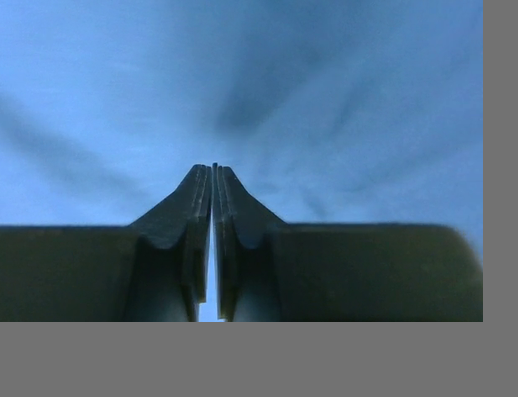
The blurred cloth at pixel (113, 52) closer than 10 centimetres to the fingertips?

Yes

